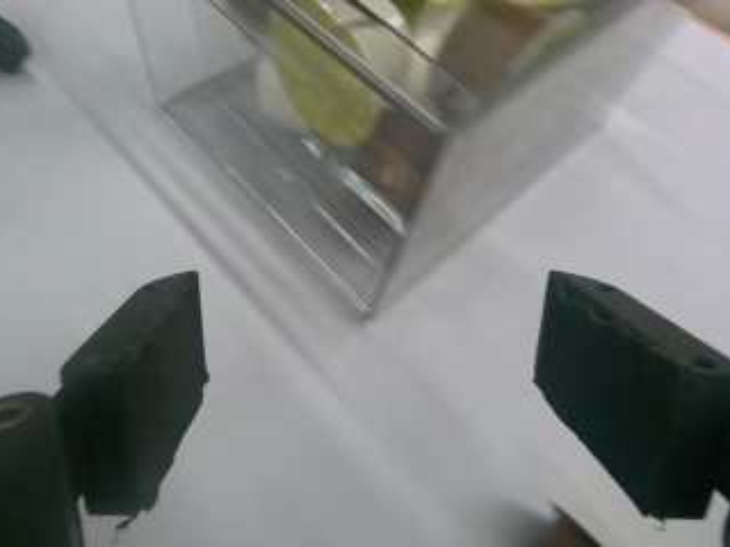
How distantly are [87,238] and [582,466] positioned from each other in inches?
8.74

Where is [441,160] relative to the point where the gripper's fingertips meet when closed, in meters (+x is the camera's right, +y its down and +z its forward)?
(0.017, -0.034, 0.003)

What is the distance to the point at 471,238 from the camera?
236 millimetres

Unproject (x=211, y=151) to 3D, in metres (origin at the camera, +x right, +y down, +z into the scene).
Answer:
(-0.075, -0.059, 0.236)

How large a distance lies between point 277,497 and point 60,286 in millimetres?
122

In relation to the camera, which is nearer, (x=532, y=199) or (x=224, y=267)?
(x=224, y=267)

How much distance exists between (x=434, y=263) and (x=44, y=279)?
16.7 centimetres

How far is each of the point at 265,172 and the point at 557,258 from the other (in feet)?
0.47

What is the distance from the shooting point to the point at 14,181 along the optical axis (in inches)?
8.39

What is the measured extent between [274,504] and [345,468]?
1.10 inches

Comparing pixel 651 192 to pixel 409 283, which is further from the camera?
pixel 651 192

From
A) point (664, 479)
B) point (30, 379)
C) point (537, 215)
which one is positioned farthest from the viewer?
point (537, 215)

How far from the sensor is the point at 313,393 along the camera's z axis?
190 millimetres

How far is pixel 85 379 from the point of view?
0.207 ft

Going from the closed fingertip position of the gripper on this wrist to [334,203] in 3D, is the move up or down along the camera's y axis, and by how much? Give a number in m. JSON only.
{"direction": "up", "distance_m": 0.041}

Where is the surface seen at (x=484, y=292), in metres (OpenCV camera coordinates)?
(0.052, 0.009, 0.223)

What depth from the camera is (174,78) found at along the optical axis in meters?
0.26

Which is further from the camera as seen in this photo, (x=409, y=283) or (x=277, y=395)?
(x=409, y=283)

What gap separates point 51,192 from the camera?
0.21m

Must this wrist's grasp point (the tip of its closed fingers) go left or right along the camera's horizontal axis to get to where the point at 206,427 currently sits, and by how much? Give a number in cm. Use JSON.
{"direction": "left", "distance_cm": 5.9}

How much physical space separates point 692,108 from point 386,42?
235 millimetres

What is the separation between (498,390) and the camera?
0.20m

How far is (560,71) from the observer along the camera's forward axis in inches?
5.56

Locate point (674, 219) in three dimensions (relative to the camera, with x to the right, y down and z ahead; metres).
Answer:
(0.155, -0.027, 0.260)

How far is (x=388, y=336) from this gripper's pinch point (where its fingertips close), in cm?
9.6

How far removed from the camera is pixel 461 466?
0.19 m

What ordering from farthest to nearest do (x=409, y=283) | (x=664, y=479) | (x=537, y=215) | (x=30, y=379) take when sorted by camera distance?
(x=537, y=215) > (x=409, y=283) > (x=30, y=379) > (x=664, y=479)
